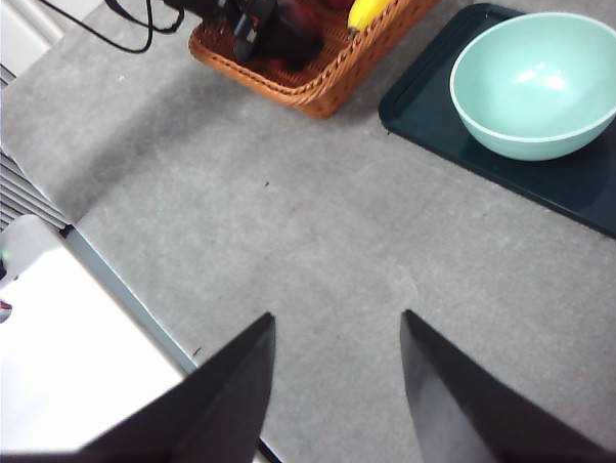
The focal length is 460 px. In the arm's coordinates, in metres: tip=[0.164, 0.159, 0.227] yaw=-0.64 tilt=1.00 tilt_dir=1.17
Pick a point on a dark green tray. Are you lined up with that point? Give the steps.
Dark green tray: at (601, 185)
Spot straight below the gripper: (449, 440)
Error right in the image ≈ 0.128 m
Error up in the image ≈ 0.159 m
Image right, in the arm's axes = (cos(yaw), sin(yaw)) = (cos(-0.64), sin(-0.64)) = (0.802, -0.597)
Image up, in the arm's axes = (-sin(yaw), cos(yaw)) = (0.597, 0.802)
Move = error right * image right + error up * image up = 0.128 * (0.802, -0.597) + 0.159 * (0.597, 0.802) = (0.198, 0.051) m
Target = tip + move = (0.164, 0.159) + (0.198, 0.051) = (0.362, 0.210) m
Length of the move = sqrt(0.198^2 + 0.051^2) = 0.204 m
Lined up (within 0.02 m)? 0.204 >= 0.02, so no
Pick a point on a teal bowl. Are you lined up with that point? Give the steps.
Teal bowl: at (544, 79)
Spot straight below the gripper: (449, 440)
Error right in the image ≈ 0.114 m
Error up in the image ≈ 0.262 m
Image right, in the arm's axes = (cos(yaw), sin(yaw)) = (cos(-0.64), sin(-0.64)) = (0.802, -0.597)
Image up, in the arm's axes = (-sin(yaw), cos(yaw)) = (0.597, 0.802)
Move = error right * image right + error up * image up = 0.114 * (0.802, -0.597) + 0.262 * (0.597, 0.802) = (0.248, 0.142) m
Target = tip + move = (0.164, 0.159) + (0.248, 0.142) = (0.412, 0.301) m
Length of the move = sqrt(0.248^2 + 0.142^2) = 0.286 m
Lined up (within 0.02 m)? 0.286 >= 0.02, so no
